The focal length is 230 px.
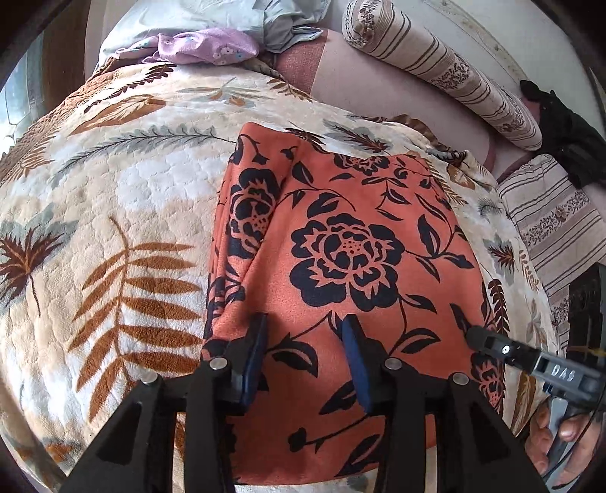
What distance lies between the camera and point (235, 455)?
73mm

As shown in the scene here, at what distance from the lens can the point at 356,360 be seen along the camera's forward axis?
0.086 meters

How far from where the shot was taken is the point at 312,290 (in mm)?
130

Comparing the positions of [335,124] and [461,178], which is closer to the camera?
[335,124]

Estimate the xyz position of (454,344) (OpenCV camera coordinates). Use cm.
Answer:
(10.4, 5.7, 12.6)

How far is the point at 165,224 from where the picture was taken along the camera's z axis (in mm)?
163

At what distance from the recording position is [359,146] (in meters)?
0.348

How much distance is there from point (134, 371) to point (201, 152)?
0.740 feet

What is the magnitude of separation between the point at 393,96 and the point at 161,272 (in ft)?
2.057

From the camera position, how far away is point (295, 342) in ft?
0.368

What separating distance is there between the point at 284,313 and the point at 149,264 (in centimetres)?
10.4

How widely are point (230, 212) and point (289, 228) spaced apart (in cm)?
4.0

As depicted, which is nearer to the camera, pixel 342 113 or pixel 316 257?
pixel 316 257

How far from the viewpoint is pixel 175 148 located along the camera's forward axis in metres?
0.214

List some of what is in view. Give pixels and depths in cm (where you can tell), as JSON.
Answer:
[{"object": "striped roll", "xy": [443, 72]}, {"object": "blanket", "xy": [125, 197], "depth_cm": 16.1}, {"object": "orange garment", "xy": [341, 235], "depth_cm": 15.5}, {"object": "bare pinkish sheet", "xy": [383, 94], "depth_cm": 45.3}]

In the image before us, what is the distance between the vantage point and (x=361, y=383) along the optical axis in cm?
7.5

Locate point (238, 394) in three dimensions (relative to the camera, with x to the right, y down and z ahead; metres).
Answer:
(-0.021, 0.044, 0.066)
